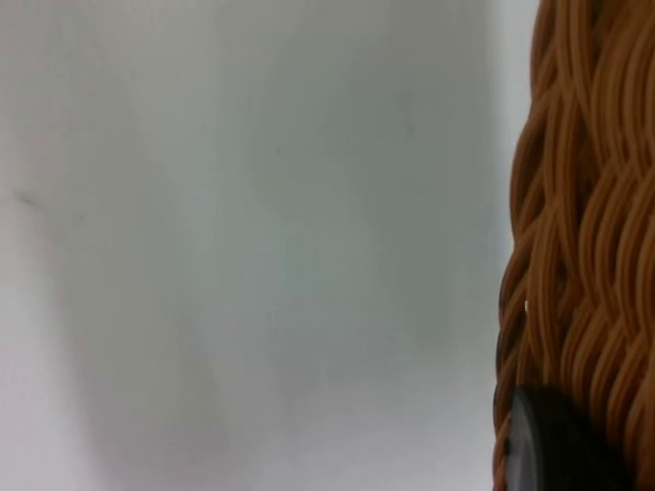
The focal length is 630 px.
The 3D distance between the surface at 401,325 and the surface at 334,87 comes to 5 inches.
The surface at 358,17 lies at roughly 11 inches from the camera.
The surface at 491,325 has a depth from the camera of 13 inches.
